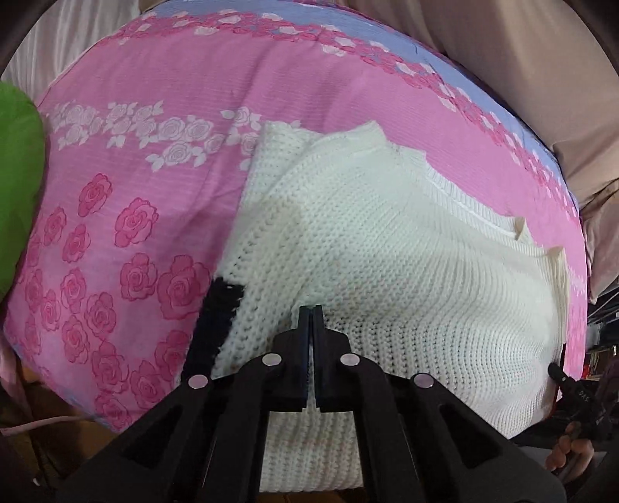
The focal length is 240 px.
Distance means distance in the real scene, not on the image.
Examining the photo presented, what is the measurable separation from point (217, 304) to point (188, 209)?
75mm

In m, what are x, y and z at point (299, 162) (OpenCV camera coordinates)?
(-0.006, -0.057, 0.145)

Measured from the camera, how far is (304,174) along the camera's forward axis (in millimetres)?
144

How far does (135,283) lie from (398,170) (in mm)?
215

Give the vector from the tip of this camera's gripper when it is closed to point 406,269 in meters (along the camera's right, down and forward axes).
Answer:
(0.064, -0.023, 0.017)

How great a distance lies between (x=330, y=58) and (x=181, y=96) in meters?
0.194

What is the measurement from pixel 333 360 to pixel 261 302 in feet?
0.162

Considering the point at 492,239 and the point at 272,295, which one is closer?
the point at 272,295

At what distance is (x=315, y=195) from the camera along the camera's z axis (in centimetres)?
14.3

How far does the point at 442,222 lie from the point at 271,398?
0.617 ft

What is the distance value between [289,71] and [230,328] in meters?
0.253

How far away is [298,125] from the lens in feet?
0.599

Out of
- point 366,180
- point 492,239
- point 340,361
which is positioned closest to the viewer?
point 340,361

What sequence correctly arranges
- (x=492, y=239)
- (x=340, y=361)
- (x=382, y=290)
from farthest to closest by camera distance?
(x=492, y=239)
(x=382, y=290)
(x=340, y=361)

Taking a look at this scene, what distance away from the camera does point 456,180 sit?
220 mm

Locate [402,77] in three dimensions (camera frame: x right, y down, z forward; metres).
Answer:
(0.140, -0.260, 0.264)

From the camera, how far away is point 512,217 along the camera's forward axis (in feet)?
0.765

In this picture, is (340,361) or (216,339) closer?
(340,361)

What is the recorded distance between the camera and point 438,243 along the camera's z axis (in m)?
0.167

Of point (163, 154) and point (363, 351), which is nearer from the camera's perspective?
point (363, 351)

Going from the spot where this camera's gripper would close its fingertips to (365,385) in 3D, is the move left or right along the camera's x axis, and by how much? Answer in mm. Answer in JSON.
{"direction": "right", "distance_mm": 17}

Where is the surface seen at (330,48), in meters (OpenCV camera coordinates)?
(0.030, -0.287, 0.243)

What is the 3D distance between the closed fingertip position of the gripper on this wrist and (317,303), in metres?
0.009

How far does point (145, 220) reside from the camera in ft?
0.439

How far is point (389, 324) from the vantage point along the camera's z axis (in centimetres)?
12.9

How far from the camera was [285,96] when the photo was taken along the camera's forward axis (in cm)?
19.0

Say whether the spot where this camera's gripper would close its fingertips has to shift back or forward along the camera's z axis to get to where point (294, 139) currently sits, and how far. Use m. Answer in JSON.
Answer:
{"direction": "forward", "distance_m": 0.024}
